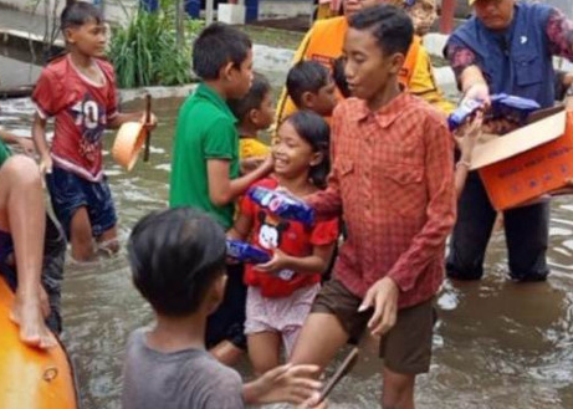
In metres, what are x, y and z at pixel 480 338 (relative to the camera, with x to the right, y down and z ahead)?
(1.02, 0.71, 5.29)

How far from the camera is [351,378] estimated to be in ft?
15.6

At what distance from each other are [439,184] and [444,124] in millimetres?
213

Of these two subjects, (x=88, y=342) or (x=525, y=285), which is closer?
(x=88, y=342)

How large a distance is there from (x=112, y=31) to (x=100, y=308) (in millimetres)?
6800

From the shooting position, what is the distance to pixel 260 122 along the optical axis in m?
4.42

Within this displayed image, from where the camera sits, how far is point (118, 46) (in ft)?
36.5

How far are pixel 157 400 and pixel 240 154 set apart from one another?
2.20m

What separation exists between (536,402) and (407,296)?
1348mm

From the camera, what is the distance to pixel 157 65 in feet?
36.5

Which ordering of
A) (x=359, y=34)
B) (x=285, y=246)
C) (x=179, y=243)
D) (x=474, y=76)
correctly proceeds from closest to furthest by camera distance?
(x=179, y=243) < (x=359, y=34) < (x=285, y=246) < (x=474, y=76)

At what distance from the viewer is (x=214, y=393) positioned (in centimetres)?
222

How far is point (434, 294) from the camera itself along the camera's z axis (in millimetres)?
3679

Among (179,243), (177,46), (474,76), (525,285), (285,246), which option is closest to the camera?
(179,243)

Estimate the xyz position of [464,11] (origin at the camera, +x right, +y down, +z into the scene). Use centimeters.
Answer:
(358, -388, 2002)

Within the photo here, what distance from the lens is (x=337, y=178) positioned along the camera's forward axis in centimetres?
372

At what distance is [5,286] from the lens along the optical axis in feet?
12.2

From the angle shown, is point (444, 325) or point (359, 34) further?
point (444, 325)

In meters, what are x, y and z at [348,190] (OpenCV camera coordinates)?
(0.23, -0.05, 3.66)

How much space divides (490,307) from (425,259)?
236cm

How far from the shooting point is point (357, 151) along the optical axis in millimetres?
3590

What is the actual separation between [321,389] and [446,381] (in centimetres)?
251

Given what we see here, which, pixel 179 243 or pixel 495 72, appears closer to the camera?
pixel 179 243
